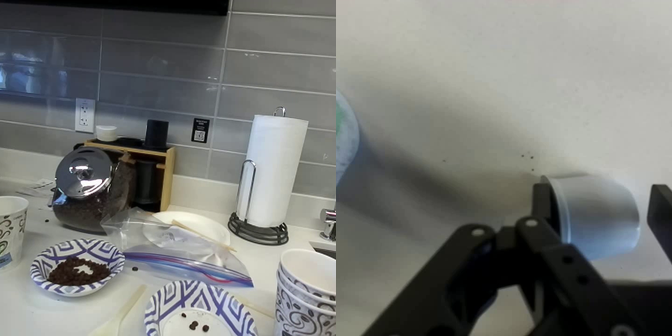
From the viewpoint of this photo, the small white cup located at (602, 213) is 16.2 centimeters away.
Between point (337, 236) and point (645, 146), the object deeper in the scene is point (337, 236).
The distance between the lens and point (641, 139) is 17.9 centimeters.
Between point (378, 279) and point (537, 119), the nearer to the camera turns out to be point (537, 119).
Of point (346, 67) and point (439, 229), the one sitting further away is point (439, 229).
